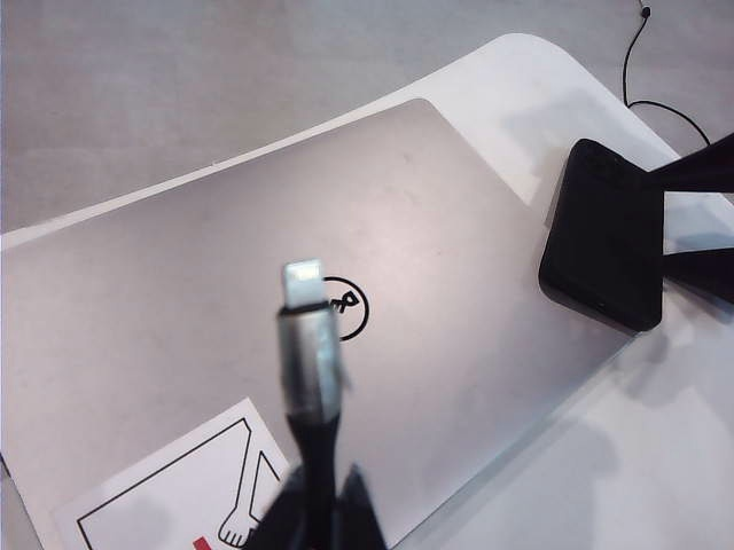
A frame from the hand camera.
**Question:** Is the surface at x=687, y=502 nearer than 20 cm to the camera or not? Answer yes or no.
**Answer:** no

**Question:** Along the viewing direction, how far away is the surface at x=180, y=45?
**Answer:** 138.1 cm

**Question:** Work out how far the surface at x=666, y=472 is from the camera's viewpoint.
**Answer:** 30.4 cm

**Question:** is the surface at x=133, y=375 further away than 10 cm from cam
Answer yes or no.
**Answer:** yes

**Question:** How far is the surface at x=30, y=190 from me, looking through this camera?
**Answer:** 107.7 cm

